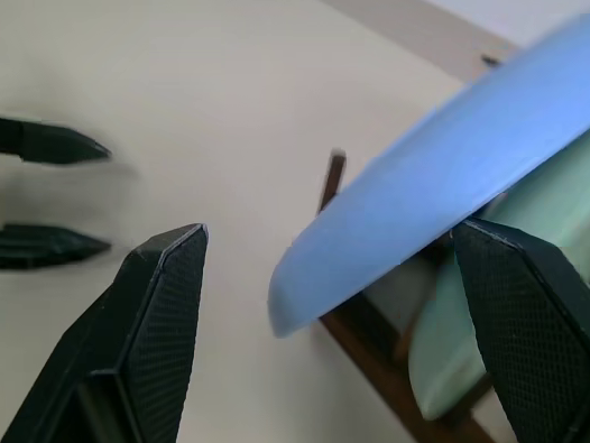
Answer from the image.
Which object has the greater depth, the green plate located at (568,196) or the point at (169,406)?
the green plate located at (568,196)
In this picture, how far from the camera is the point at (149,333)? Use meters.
around 0.065 meters
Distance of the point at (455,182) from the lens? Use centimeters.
around 9.3 centimeters
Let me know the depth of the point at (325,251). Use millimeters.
around 100 millimeters
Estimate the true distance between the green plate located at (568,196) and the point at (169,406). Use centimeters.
around 9.4 centimeters
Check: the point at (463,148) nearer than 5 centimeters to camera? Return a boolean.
false
